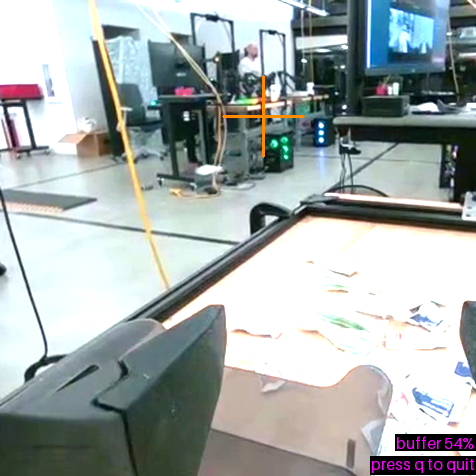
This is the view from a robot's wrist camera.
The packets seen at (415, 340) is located 13.0 inches from the end effector's fingertips.
